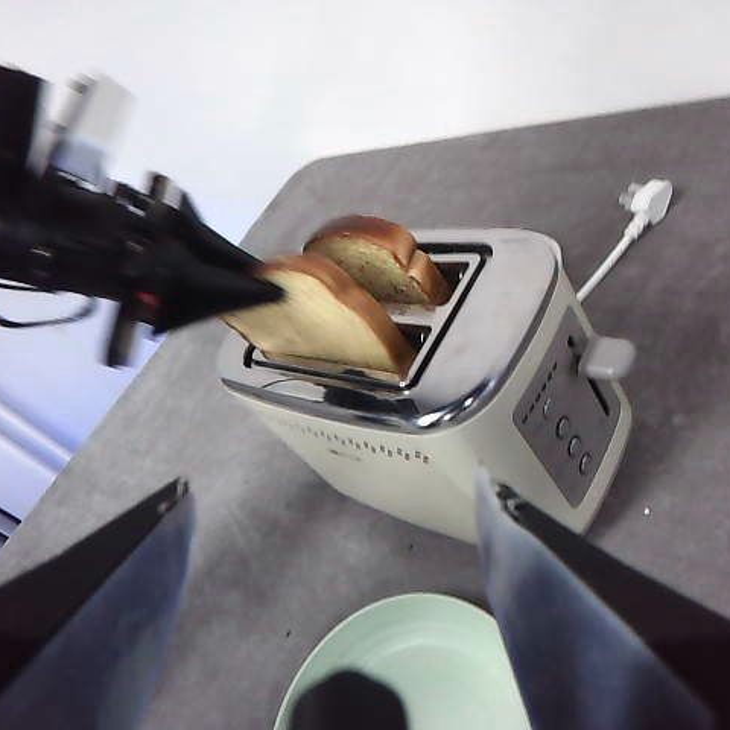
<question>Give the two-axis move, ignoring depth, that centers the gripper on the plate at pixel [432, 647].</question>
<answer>right by 0.066 meters, down by 0.283 meters</answer>
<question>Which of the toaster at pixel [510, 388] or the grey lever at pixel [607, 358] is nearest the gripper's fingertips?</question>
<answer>the toaster</answer>
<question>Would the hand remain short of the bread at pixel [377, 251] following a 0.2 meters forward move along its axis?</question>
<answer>yes</answer>
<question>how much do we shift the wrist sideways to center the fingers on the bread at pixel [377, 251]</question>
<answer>right by 0.027 meters</answer>
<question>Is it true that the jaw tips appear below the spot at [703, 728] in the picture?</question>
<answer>no</answer>
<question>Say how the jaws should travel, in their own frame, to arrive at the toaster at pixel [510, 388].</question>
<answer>right by 0.094 meters, down by 0.075 meters, forward by 0.227 meters</answer>
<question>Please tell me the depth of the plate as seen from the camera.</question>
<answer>about 0.476 meters</answer>
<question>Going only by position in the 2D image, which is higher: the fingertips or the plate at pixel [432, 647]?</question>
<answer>the fingertips</answer>
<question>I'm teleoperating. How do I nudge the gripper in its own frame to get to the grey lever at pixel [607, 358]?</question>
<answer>right by 0.157 meters, down by 0.069 meters, forward by 0.257 meters</answer>
